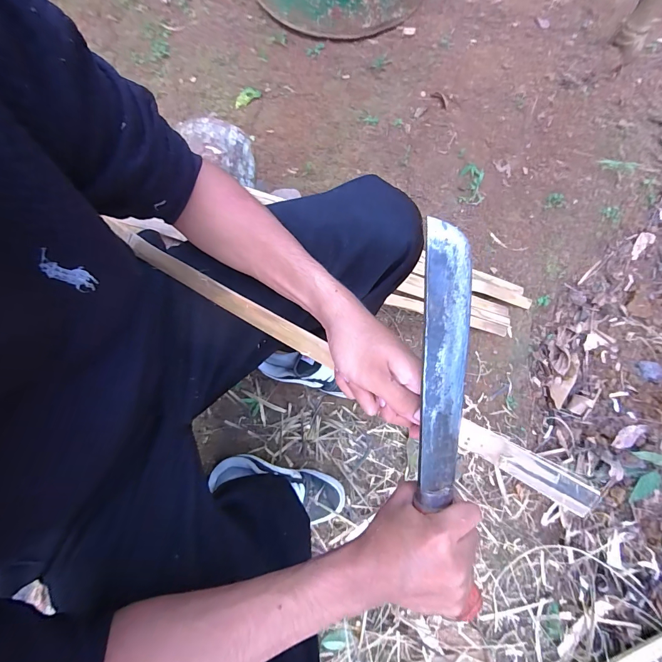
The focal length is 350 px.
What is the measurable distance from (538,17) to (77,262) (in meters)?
1.54

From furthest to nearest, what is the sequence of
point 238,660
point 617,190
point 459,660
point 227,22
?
point 227,22 → point 617,190 → point 459,660 → point 238,660

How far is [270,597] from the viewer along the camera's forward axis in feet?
0.96

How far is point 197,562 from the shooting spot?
0.40 meters

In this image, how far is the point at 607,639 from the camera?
710 millimetres

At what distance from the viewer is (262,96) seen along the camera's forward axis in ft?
3.52

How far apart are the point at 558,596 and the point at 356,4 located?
1.58 metres

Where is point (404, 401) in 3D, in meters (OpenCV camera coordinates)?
(0.062, 0.060, 0.297)

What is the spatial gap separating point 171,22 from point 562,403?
1.68m

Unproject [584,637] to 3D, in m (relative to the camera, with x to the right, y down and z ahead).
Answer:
(0.507, 0.616, 0.708)

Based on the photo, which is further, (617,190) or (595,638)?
(617,190)

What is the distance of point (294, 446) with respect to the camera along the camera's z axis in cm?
78.0

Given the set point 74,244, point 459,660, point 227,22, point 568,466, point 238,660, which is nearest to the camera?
point 74,244

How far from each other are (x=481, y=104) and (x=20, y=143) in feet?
3.76

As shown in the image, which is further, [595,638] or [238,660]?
[595,638]

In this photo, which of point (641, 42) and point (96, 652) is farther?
point (641, 42)

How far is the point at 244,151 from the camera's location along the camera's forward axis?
713mm

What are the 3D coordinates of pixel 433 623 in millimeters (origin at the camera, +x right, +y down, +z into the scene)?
(193, 553, 666)

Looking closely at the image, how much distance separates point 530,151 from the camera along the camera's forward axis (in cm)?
95.6

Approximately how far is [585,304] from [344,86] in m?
0.93

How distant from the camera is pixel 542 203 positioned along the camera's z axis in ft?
3.01

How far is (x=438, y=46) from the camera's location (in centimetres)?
109.4
